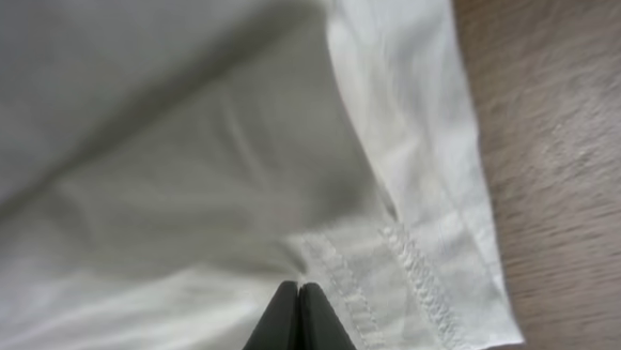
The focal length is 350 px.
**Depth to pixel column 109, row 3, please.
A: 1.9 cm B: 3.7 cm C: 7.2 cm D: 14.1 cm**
C

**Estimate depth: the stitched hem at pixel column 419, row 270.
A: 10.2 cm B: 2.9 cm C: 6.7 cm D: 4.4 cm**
A

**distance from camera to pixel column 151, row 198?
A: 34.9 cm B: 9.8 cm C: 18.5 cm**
B

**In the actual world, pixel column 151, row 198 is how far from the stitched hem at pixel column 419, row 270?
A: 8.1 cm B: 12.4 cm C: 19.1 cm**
A

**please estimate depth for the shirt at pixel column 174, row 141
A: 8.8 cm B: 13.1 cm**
A

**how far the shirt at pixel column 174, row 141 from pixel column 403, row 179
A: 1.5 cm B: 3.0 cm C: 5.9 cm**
C

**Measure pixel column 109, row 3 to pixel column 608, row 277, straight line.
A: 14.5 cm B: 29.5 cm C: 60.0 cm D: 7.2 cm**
A

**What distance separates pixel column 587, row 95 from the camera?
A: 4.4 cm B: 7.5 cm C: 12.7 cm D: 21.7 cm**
B

